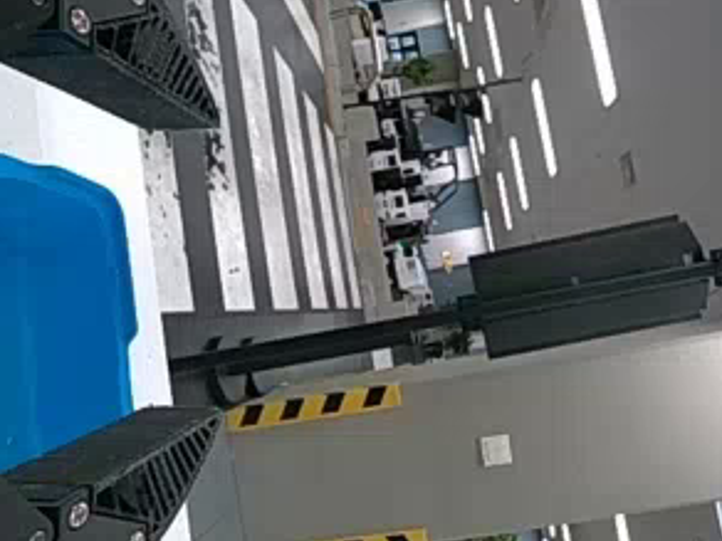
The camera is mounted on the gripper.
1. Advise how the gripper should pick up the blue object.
Grip it gently by its rim or edge and keep it level while lifting.
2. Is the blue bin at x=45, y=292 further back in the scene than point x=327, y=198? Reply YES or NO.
NO.
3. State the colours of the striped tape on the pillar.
Yellow and black
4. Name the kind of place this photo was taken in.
A large indoor office or lab
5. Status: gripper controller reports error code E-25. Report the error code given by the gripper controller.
The gripper controller reports error code E-25.
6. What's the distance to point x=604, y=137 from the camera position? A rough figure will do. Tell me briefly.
The distance between the lens and point x=604, y=137 is 456 centimetres.
